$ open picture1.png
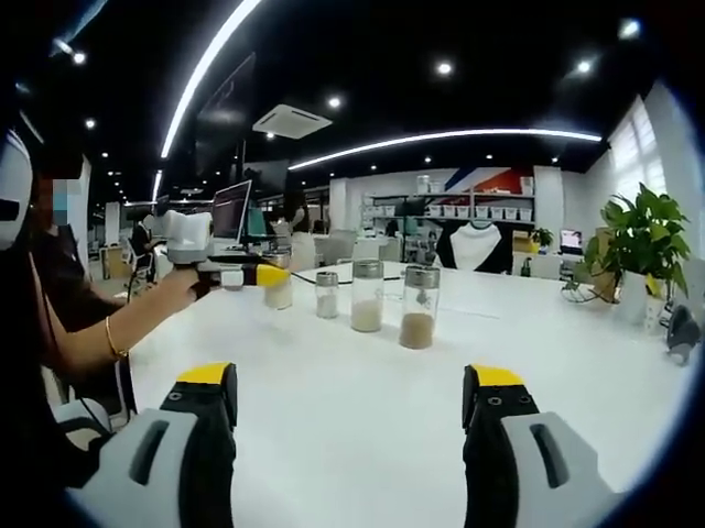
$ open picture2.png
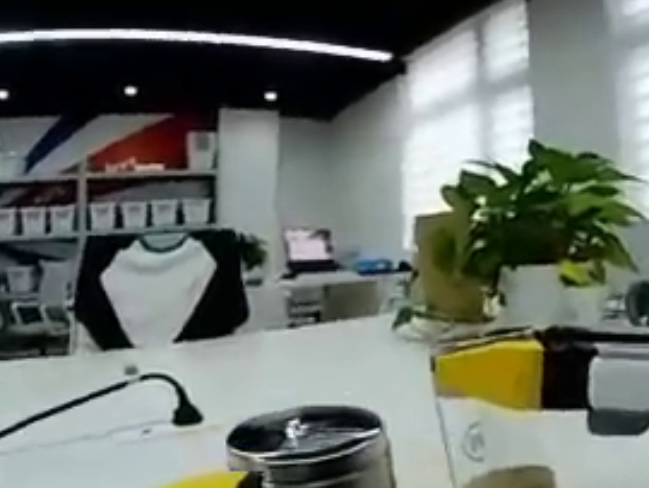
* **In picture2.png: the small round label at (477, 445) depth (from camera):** 0.2 metres
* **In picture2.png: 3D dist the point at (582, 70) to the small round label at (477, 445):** 2.9 metres
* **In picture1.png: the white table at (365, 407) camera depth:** 0.2 metres
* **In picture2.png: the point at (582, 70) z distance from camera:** 2.5 metres
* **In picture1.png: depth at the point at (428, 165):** 5.1 metres
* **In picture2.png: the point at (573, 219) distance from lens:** 0.8 metres
